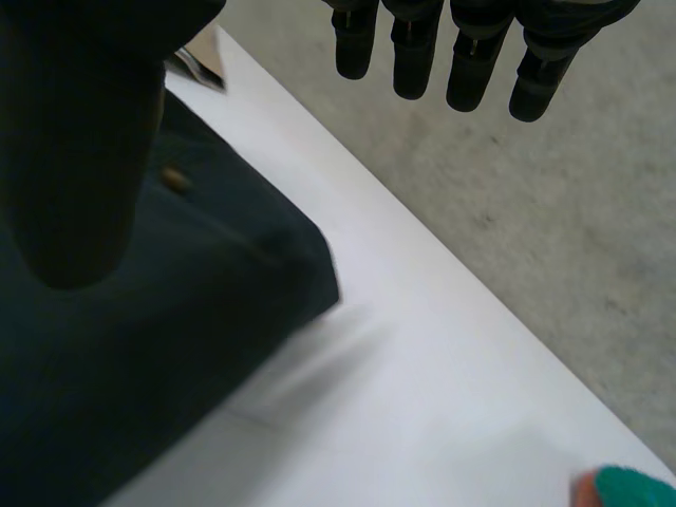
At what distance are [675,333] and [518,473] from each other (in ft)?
1.188

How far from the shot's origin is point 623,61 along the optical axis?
1.713 ft

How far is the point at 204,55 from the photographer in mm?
517

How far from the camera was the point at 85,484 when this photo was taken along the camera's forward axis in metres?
0.166

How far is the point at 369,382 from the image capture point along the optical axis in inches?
12.27

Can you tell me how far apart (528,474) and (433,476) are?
12.1cm

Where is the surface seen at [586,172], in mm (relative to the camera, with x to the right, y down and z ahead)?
(343, -105, 560)

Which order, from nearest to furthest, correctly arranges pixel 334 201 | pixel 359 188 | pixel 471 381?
pixel 471 381 < pixel 334 201 < pixel 359 188

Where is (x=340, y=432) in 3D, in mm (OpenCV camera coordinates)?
(4, 115, 262)

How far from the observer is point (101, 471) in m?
0.171

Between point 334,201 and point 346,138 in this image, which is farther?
point 346,138

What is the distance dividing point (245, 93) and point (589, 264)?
21.72 inches

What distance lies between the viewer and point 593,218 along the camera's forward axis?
0.565 metres

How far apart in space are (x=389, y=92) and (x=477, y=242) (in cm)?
28.4

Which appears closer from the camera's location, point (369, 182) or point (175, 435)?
point (175, 435)

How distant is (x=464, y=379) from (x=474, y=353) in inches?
2.48

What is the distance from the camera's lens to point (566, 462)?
1.310 feet

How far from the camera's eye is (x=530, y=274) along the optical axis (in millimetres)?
616

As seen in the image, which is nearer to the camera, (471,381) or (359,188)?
(471,381)

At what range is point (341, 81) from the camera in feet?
2.381

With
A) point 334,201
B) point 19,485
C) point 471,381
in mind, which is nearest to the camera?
point 19,485

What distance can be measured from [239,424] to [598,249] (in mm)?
545

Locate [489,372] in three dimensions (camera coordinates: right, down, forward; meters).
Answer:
(0.165, 0.130, 0.441)
